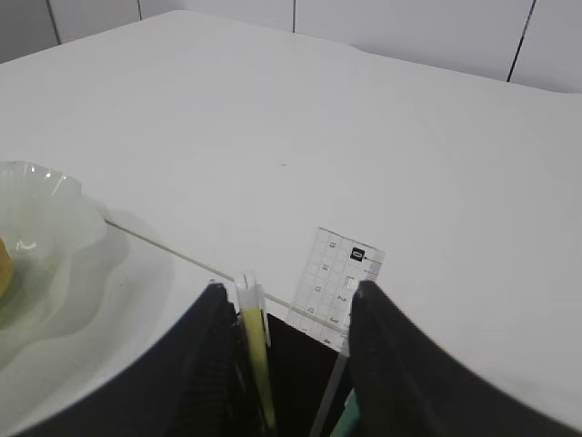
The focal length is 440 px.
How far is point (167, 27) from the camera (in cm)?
89.1
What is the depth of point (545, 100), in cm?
66.4
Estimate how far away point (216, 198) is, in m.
0.44
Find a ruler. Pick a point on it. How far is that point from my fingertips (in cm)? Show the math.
Where the fingertips would meet: at (288, 294), depth ≈ 12.1 cm
Ruler: at (342, 261), depth ≈ 18.3 cm
Ahead = object depth - fingertip depth = 18.3 - 12.1 = 6.2 cm
Right of the fingertips ≈ 2.2 cm
Down from the fingertips ≈ 0.0 cm
Straight-line distance = sqrt(ahead^2 + right^2 + down^2) = sqrt(6.2^2 + 2.2^2 + 0.0^2) = 6.6 cm
